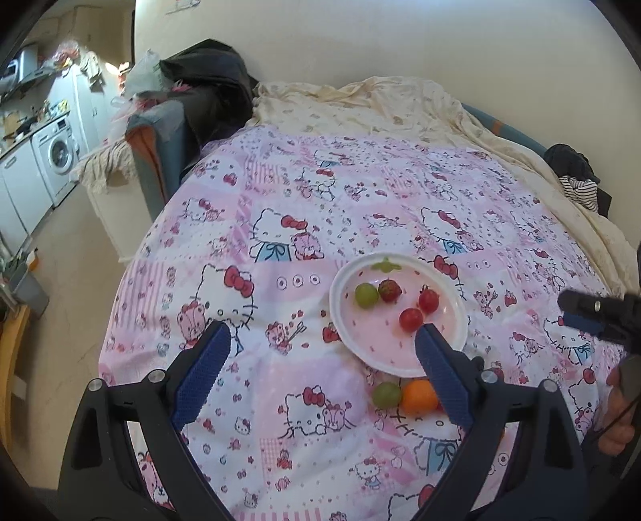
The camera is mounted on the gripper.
At what distance from the camera does pixel (242, 422) appear?
The depth of pixel (242, 422) is 19.1 cm.
Estimate the distance between the camera and pixel (294, 437).
The photo places pixel (294, 437) at a depth of 19.0 cm.
Pixel (136, 321) and pixel (492, 220): how much farther off is the second one?
The distance from the camera to pixel (492, 220) exceeds that to pixel (136, 321) by 25.6 cm.
Depth order question: does pixel (192, 278) come after pixel (317, 111) going away from the camera? Write 1 for yes and 0 for no.
0
Find the distance between pixel (242, 422) and pixel (273, 80).
Pixel (273, 80) lies at a distance from pixel (242, 422) of about 162.3 cm.
What's the z-distance of pixel (273, 80) from the camera?
The distance from the camera to pixel (273, 80) is 121.2 cm.
